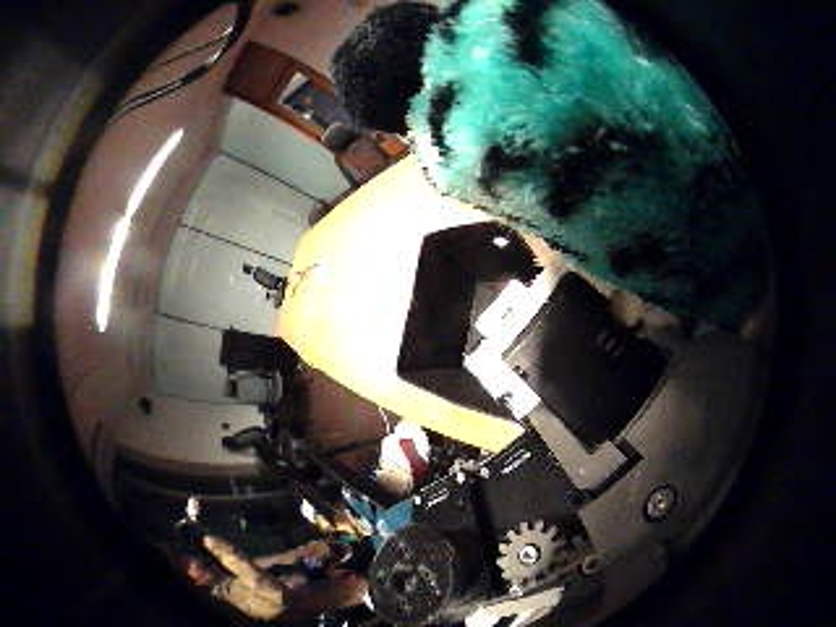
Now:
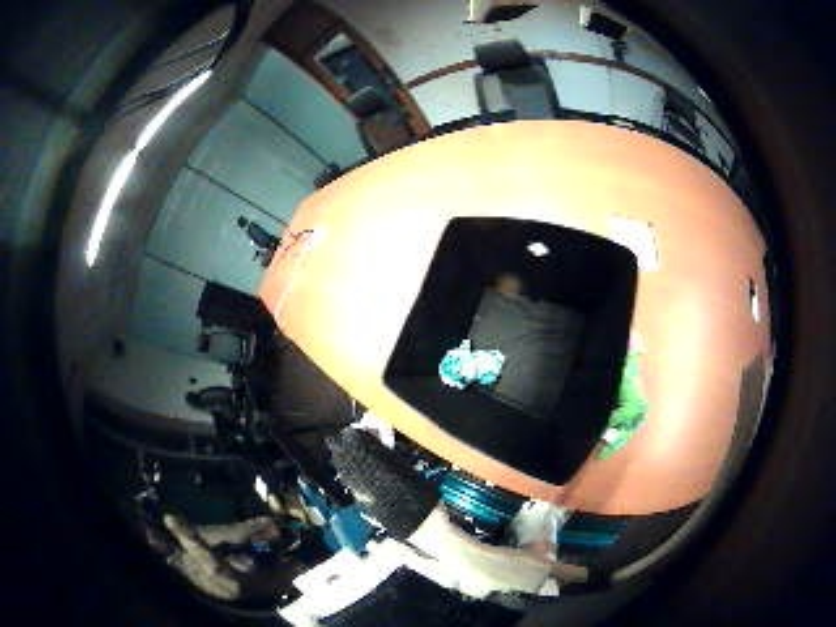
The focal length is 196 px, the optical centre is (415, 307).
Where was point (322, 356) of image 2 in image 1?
[347, 376]
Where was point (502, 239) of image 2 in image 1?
[472, 240]
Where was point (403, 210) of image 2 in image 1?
[393, 231]
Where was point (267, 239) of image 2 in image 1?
[275, 280]
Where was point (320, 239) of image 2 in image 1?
[321, 272]
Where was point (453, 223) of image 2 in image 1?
[428, 238]
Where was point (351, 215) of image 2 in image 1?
[348, 244]
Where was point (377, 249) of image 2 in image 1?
[377, 270]
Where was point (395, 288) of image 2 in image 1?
[400, 301]
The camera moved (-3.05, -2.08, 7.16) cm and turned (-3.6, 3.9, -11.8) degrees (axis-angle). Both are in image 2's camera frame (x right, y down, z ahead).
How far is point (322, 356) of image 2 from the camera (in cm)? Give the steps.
In image 1: (347, 376)
Lens distortion: small
With the camera's turn undone = (347, 376) rotated by (3.6, -3.9, 11.8) degrees = (321, 348)
Disparity in y = 348 - 356 = -8 px, too small to triangulate
Depth by eye ~ 80.1 cm
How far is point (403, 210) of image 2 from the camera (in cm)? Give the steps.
In image 1: (393, 231)
Lens distortion: small
With the camera's turn undone = (393, 231) rotated by (3.6, -3.9, 11.8) degrees = (397, 211)
Disparity in x = 397 - 403 = -6 px, too small to triangulate
Depth by eye ~ 80.9 cm
